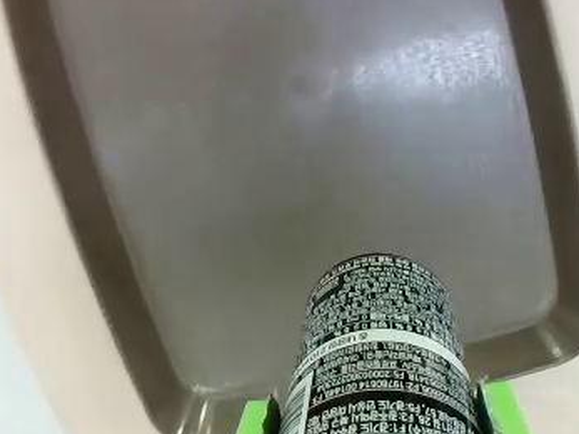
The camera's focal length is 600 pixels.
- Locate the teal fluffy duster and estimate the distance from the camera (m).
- No teal fluffy duster in view, so I can't say.
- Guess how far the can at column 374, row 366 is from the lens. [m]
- 0.124 m or so.
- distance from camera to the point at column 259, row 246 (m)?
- Depth: 0.355 m.
